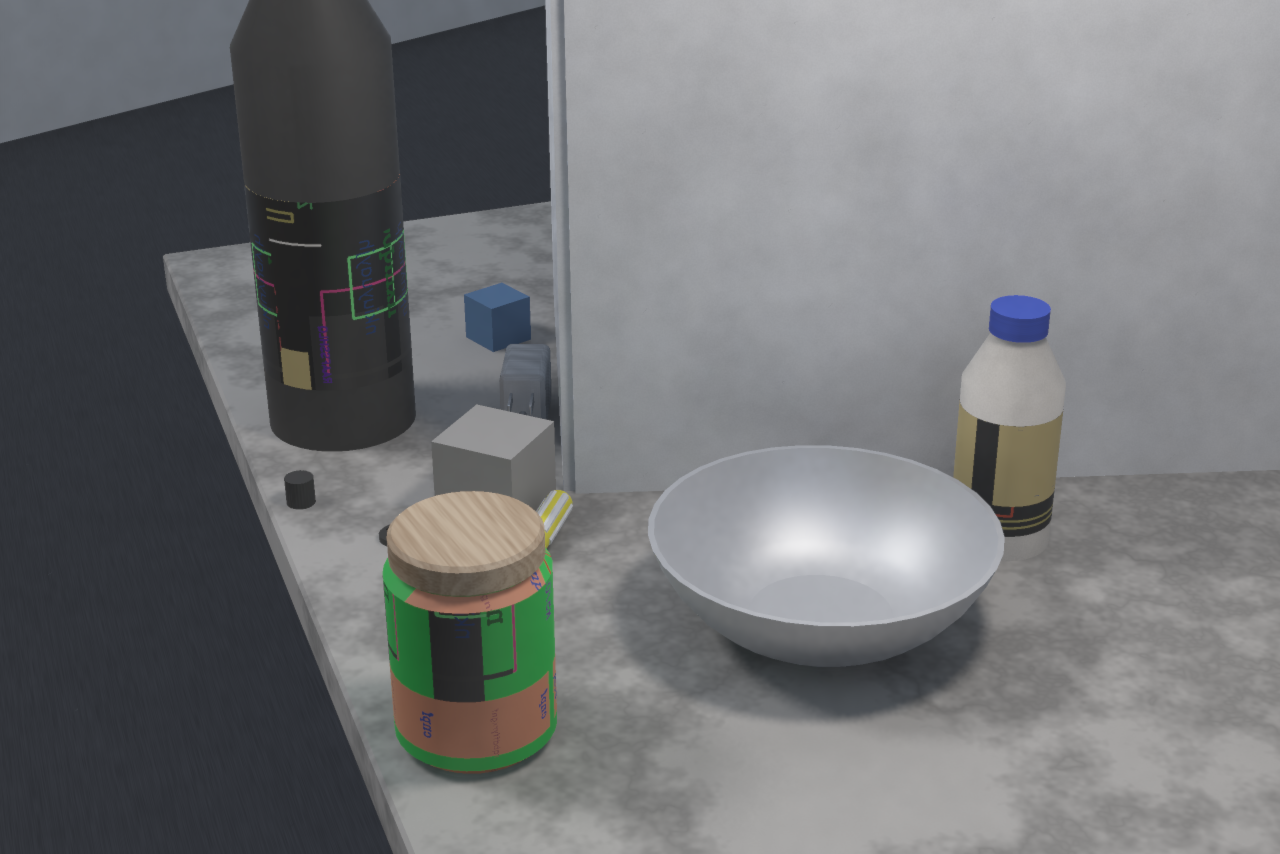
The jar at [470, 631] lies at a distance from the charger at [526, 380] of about 13.2 inches.
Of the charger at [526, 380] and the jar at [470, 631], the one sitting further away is the charger.
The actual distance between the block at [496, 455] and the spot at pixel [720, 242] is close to 6.4 inches.
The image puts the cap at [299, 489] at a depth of 41.1 inches.
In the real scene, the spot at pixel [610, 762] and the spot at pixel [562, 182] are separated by 12.2 inches, point to point.
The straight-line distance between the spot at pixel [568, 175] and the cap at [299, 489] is 9.2 inches.
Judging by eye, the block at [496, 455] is 39.4 inches from the camera.
